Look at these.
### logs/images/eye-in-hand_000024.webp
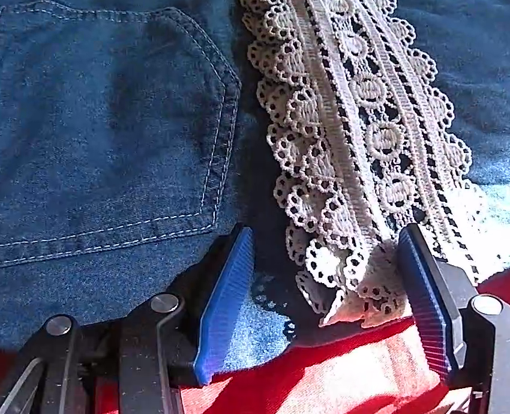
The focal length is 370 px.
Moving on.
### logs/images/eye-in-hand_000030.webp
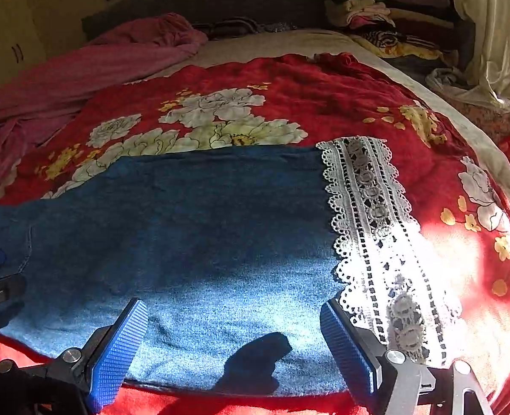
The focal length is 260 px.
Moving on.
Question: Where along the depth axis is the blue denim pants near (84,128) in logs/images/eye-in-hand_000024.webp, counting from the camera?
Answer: Roughly 4.5 inches.

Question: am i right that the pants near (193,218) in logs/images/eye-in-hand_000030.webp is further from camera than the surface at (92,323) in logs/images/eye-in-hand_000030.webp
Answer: Yes.

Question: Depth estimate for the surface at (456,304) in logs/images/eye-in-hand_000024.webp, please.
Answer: Roughly 3.0 inches.

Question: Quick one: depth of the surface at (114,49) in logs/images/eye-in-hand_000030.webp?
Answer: Roughly 28.1 inches.

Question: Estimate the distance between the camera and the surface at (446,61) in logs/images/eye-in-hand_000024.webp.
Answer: Roughly 5.1 inches.

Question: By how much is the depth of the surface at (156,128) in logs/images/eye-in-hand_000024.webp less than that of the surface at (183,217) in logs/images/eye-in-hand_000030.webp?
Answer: 3.2 inches.

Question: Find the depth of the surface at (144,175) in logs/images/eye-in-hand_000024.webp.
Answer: Roughly 4.5 inches.

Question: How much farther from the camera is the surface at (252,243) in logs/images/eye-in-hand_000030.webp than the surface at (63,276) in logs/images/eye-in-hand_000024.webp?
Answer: 3.2 inches.

